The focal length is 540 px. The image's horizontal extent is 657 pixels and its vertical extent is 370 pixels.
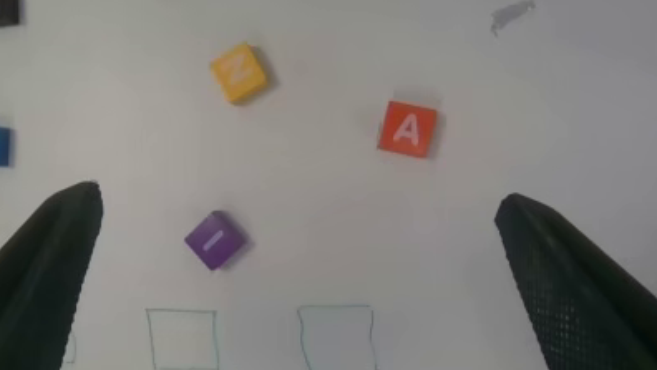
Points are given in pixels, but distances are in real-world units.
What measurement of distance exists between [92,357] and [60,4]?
263mm

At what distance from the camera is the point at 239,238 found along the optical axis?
359 mm

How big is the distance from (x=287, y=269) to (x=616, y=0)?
0.259 metres

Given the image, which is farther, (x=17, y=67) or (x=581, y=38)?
(x=17, y=67)

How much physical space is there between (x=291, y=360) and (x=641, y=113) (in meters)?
0.267

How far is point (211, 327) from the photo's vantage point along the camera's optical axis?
0.370 m

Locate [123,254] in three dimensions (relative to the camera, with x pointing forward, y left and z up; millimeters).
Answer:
(375, 150, -50)

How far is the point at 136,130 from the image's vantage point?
37.6 cm

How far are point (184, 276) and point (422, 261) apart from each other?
0.163 metres

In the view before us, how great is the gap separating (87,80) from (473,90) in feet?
0.875

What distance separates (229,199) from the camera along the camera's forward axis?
370 mm

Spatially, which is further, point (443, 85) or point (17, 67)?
point (17, 67)

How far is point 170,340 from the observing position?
372mm

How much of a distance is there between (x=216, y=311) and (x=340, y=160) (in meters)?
0.136

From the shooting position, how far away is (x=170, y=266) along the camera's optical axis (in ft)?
1.223

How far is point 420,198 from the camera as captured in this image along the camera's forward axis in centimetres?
36.1

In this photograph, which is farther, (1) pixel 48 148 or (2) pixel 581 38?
(1) pixel 48 148

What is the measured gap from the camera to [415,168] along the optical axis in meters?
0.362

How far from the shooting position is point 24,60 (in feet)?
1.260

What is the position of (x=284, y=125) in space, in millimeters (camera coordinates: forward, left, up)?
(368, 31, 40)

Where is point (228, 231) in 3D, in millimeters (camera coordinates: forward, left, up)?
(354, 68, -31)
